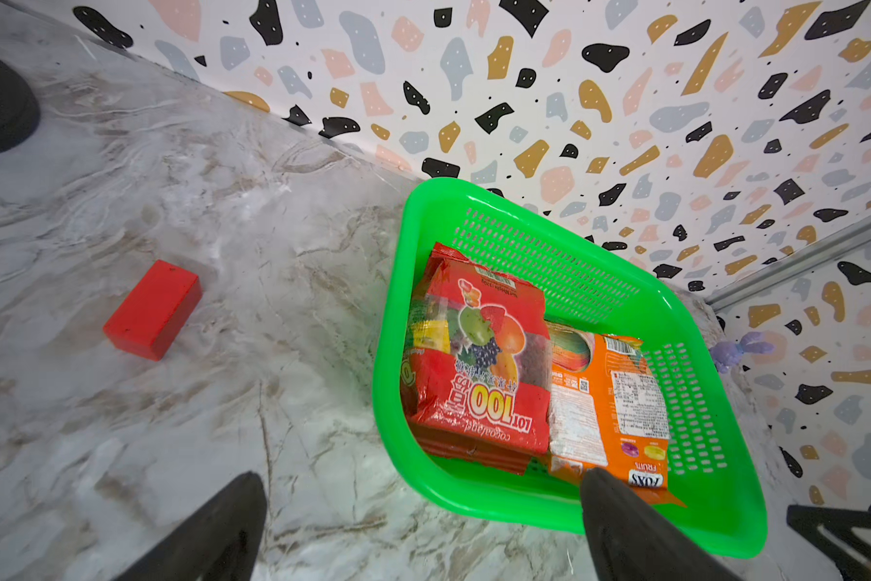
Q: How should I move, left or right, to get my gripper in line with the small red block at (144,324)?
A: left
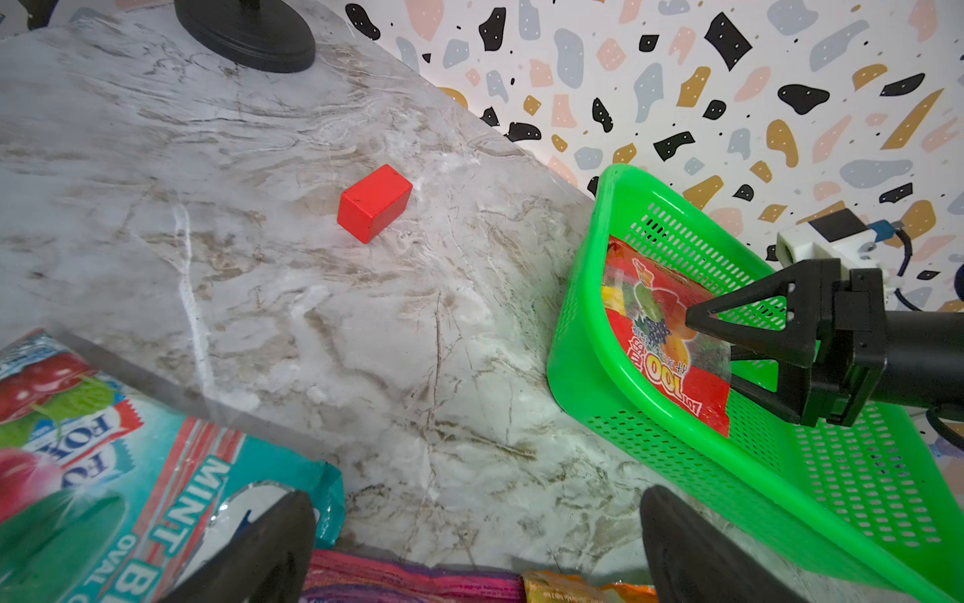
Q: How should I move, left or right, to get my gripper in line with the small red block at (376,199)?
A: left
